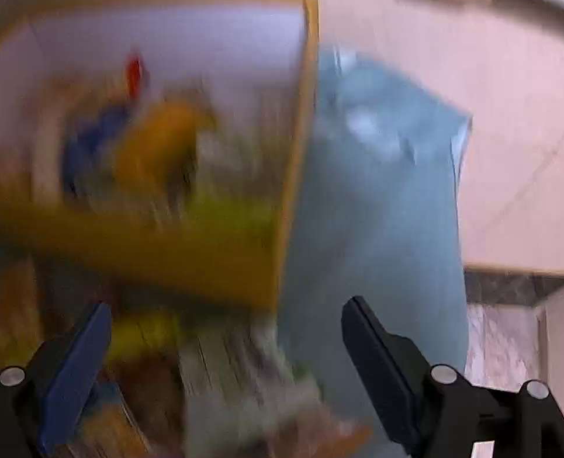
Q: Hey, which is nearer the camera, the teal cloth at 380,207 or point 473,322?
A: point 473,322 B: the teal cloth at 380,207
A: B: the teal cloth at 380,207
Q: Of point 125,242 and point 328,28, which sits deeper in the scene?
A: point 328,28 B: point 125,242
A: A: point 328,28
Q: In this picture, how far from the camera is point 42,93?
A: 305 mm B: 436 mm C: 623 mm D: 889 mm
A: A: 305 mm
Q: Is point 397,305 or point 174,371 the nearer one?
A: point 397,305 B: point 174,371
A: B: point 174,371
